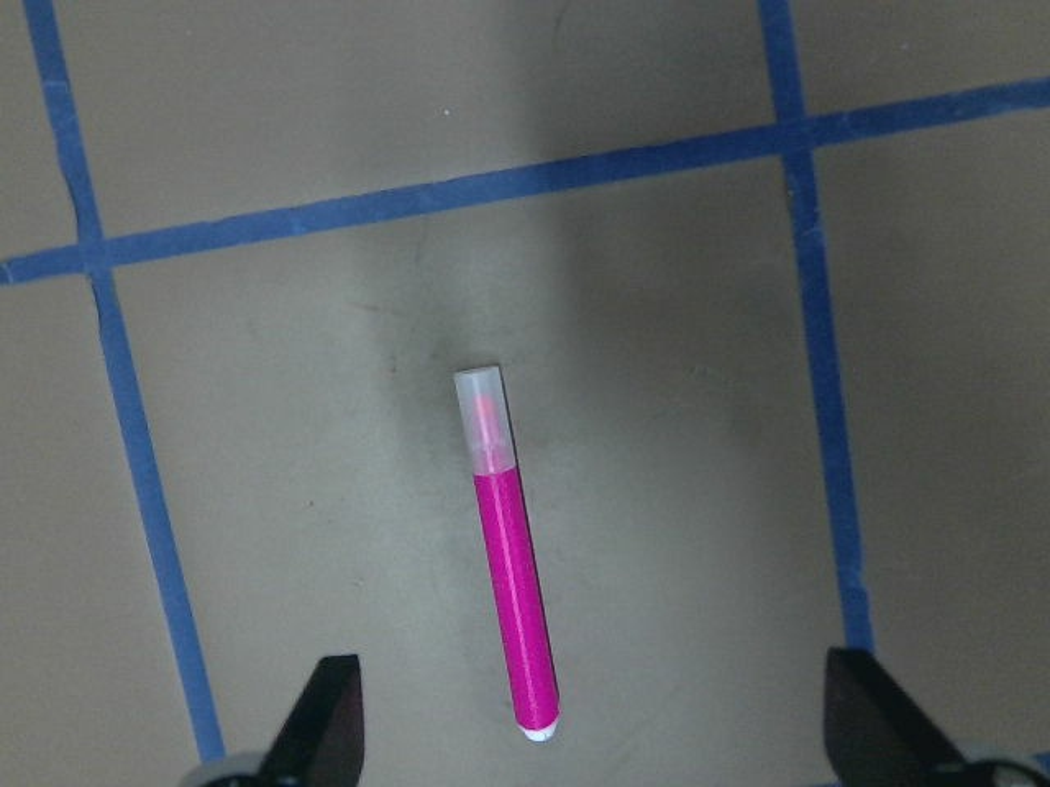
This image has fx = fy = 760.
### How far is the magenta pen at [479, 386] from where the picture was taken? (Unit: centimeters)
approx. 25.5 centimeters

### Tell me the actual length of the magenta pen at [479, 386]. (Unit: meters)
approx. 0.133 meters

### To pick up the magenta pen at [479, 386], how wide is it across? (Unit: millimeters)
approx. 15 millimeters

